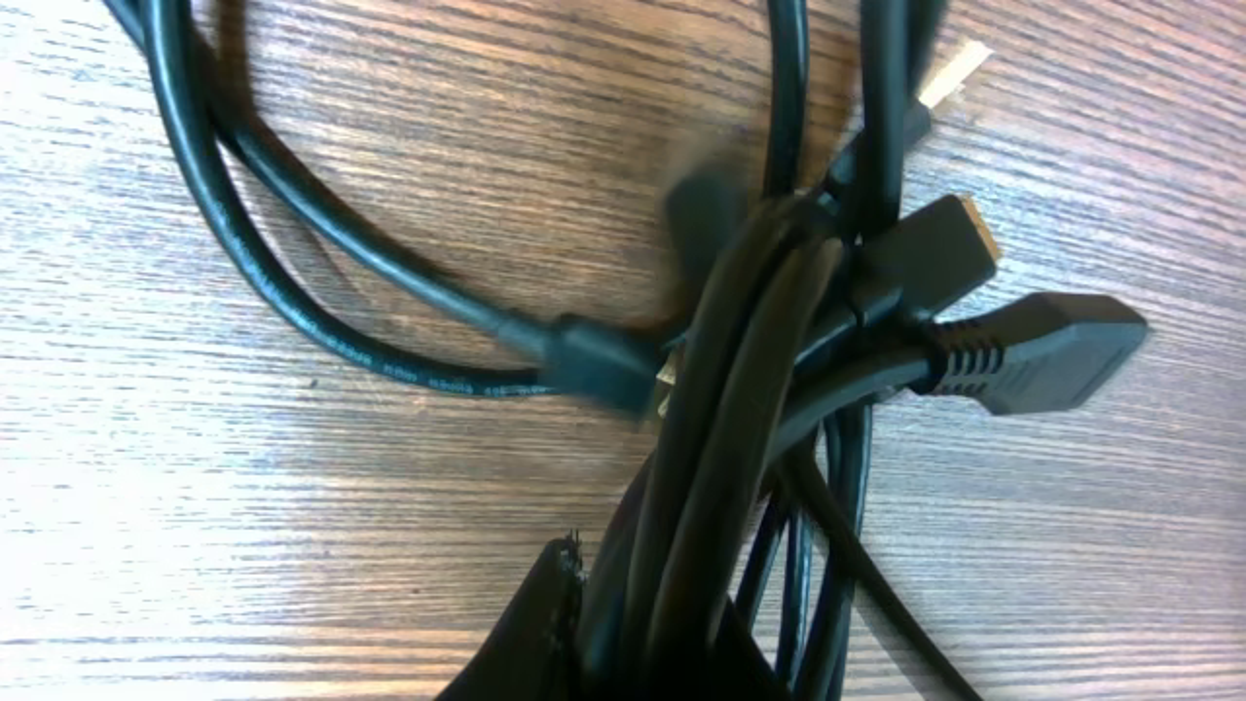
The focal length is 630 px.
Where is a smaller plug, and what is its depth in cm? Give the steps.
Location: (943, 246)
Endpoints: (863, 245), (908, 318)
Apparent size = √((908 - 863)² + (318 - 245)²) = 86 px
Physical size ≈ 1.3 cm
Depth = focal length · physical size / apparent size = 630 · 1.3 / 86 = 9.5 cm
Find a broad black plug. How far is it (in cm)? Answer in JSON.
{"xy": [1030, 355], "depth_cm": 9.3}
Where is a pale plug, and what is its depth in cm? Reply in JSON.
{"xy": [958, 73], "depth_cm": 12.7}
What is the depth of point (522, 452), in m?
0.132
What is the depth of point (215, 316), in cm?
10.8
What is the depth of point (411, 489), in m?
0.129
